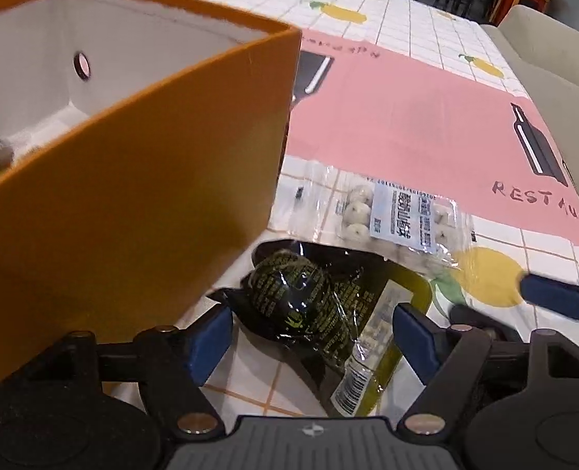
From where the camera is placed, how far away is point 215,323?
0.380ft

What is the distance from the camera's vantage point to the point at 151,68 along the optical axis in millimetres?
196

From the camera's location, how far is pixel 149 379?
7.5cm

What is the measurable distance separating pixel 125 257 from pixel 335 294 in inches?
3.06

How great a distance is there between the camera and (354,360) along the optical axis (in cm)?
13.7

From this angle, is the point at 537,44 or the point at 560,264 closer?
the point at 560,264

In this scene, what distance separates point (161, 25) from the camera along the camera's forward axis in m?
0.173

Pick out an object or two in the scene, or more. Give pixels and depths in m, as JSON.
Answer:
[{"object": "orange box", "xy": [102, 194], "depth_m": 0.091}, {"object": "dark green snack packet", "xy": [310, 303], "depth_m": 0.142}, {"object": "tablecloth", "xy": [414, 106], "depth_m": 0.352}]

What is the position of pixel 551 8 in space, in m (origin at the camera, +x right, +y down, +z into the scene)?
(1.755, -1.525, 1.834)

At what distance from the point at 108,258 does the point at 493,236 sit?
237 millimetres

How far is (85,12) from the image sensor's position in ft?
0.653

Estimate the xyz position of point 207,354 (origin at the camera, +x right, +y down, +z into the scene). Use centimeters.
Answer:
(-2.4, 3.5, 10.9)

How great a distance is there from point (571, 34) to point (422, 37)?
543 millimetres

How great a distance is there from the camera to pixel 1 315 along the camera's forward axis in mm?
74

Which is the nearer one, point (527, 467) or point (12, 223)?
point (527, 467)

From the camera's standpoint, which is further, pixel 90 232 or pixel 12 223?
pixel 90 232

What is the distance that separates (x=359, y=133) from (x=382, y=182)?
64 mm

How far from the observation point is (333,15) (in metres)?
0.529
